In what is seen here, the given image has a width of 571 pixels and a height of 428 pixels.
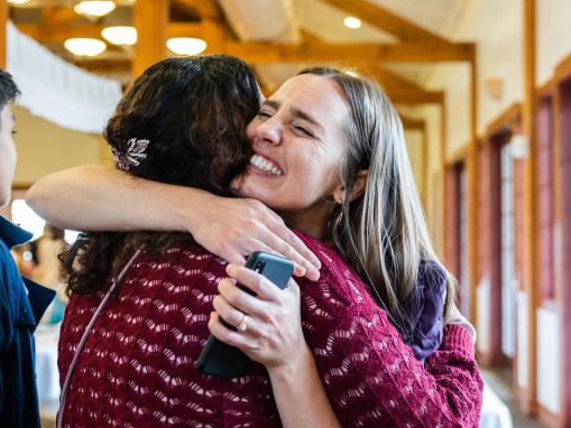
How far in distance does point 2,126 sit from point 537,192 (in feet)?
16.9

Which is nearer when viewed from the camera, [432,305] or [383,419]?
[383,419]

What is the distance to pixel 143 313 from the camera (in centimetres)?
99

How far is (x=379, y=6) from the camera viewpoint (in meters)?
10.2

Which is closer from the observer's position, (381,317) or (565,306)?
(381,317)

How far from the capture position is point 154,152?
1.14 metres

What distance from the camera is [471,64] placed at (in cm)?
946

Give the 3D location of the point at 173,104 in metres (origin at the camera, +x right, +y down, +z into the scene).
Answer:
(-0.14, -0.13, 1.10)

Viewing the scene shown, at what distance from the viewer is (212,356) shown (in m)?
0.93

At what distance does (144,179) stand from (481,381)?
530 mm

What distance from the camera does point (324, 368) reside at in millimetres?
981

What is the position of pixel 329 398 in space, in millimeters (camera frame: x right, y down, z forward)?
(49, 203, 989)

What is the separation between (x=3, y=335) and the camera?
1329 mm

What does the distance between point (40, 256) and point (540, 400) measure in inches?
160

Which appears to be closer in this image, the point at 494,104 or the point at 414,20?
the point at 494,104

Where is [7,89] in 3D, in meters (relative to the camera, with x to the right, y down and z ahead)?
(-0.50, -0.23, 1.64)

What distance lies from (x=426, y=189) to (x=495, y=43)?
697 centimetres

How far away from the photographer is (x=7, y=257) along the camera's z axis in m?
1.39

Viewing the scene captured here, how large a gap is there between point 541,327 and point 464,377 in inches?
221

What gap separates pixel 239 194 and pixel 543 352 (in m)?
5.68

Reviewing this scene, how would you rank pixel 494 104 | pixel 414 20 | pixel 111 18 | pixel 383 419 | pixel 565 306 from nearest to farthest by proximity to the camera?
pixel 383 419 → pixel 565 306 → pixel 494 104 → pixel 414 20 → pixel 111 18

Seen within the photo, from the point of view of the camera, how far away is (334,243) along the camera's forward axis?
1.29 metres

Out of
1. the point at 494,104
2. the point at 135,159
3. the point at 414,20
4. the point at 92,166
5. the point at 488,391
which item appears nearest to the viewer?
the point at 135,159
